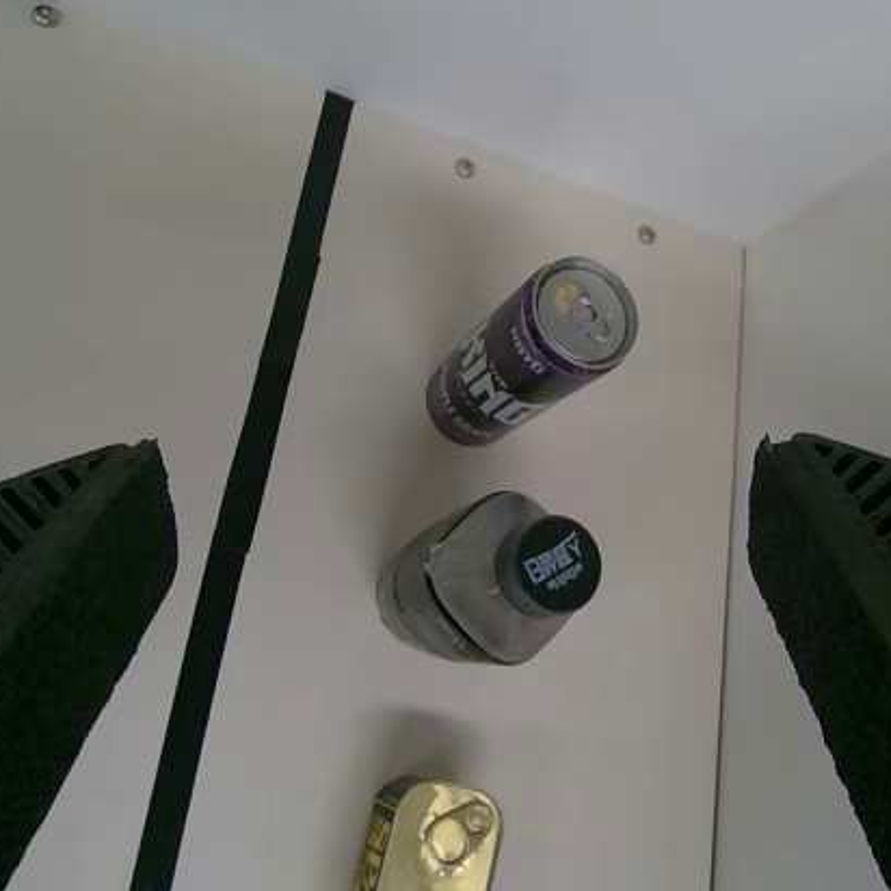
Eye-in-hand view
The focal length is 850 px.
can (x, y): column 533, row 349
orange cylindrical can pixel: Can't see any orange cylindrical can
